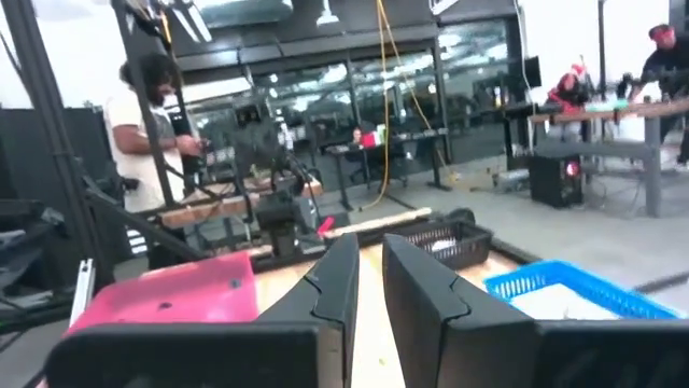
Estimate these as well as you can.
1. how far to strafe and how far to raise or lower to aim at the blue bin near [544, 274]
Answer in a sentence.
In the wrist camera view, aligning the jaws with the blue bin takes a move of 9.5 inches right and 7.6 inches down.
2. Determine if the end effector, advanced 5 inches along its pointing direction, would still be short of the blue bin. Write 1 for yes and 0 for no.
1
